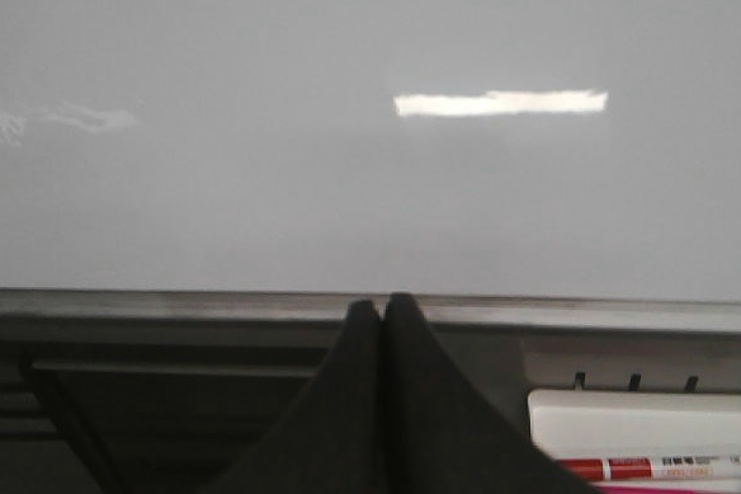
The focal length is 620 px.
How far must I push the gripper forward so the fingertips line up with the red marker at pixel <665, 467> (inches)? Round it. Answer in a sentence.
Only counting the approach direction, the red marker at pixel <665, 467> is forward of the fingertip plane by 9 inches.
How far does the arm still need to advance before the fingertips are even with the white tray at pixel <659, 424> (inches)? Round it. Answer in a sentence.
The forward distance from the fingertips along the gripper's axis to the white tray at pixel <659, 424> is 11 inches.
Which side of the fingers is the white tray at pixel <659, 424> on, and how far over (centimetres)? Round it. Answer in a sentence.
The left/right gap between the gripper fingers and the white tray at pixel <659, 424> measures 21 centimetres right.
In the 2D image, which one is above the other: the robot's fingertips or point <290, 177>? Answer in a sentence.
Point <290, 177> appears above the robot's fingertips in the 2D image.
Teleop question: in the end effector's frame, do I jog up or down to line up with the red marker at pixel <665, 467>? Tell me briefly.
It's down in the gripper's frame.
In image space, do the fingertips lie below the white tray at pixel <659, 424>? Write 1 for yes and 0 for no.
0.
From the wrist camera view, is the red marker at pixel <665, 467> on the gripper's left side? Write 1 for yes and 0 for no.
0
